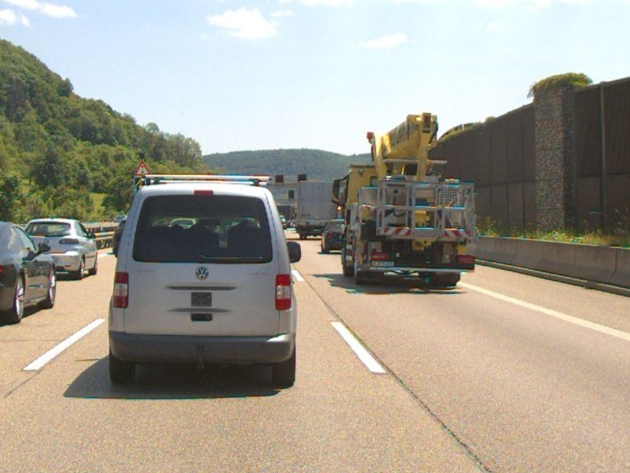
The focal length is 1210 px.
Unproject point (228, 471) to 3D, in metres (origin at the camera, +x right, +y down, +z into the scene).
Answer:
(-0.53, 1.35, 7.32)

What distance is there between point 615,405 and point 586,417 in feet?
2.88

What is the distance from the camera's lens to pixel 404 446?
8.19 metres

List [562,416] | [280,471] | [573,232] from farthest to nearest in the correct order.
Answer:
[573,232] > [562,416] > [280,471]

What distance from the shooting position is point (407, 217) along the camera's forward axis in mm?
28590

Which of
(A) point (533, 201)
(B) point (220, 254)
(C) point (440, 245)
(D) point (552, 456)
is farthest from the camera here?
(A) point (533, 201)

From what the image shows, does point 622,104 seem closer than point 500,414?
No

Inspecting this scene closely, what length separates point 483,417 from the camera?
9.48 m

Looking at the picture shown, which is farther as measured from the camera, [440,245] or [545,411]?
[440,245]

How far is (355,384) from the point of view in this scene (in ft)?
37.2

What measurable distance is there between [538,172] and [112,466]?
37605mm

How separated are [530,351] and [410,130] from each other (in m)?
12.9

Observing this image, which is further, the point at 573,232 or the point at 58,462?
the point at 573,232

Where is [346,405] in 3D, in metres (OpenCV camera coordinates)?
(0.26, 1.33, 10.08)

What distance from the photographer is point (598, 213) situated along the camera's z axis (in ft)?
132

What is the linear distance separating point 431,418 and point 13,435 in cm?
315

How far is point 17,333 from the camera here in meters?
15.7

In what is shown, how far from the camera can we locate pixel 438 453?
7.97m

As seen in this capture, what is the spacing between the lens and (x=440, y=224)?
27.0m

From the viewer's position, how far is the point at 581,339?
16080 mm

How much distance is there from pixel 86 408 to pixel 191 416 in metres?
0.95

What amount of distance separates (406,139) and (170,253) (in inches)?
709

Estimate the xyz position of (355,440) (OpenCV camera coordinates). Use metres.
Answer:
(0.28, 1.35, 8.42)
